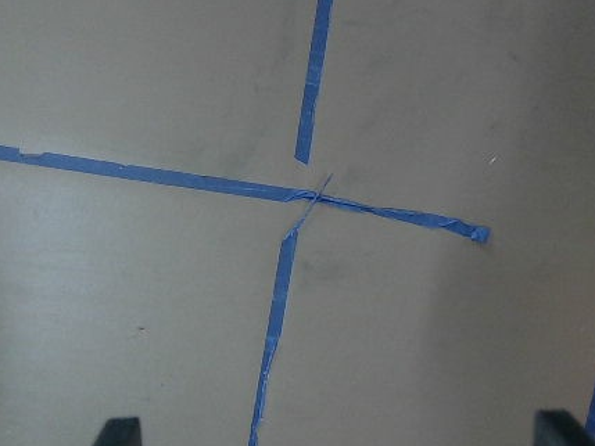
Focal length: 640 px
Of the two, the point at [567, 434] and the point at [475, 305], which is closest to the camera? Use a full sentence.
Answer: Measured from the camera, the closer of the point at [567, 434] and the point at [475, 305] is the point at [567, 434].
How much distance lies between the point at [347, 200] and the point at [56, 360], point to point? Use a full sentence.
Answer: The point at [347, 200] and the point at [56, 360] sit about 23.4 centimetres from each other.
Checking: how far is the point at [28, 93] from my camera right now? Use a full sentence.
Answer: The estimated depth of the point at [28, 93] from the camera is 42.5 centimetres.
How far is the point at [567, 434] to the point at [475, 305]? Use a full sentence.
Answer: The segment joining the point at [567, 434] and the point at [475, 305] has a length of 32.8 centimetres.
